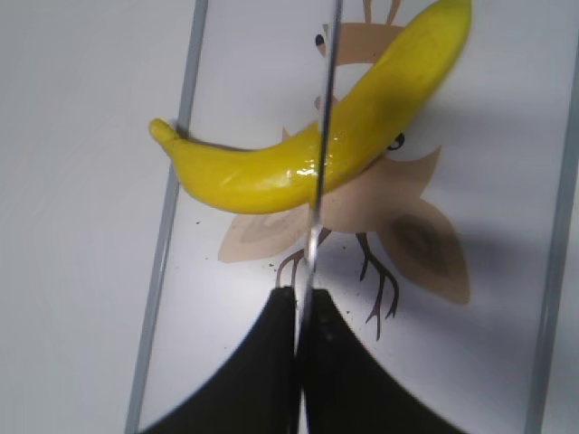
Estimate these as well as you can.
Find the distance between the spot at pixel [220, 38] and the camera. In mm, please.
267 millimeters

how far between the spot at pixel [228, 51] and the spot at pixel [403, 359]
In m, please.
0.202 meters

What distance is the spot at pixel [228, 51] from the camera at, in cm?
26.6 centimeters

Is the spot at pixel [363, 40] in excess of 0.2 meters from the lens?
Yep

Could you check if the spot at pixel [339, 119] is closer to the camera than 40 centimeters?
Yep

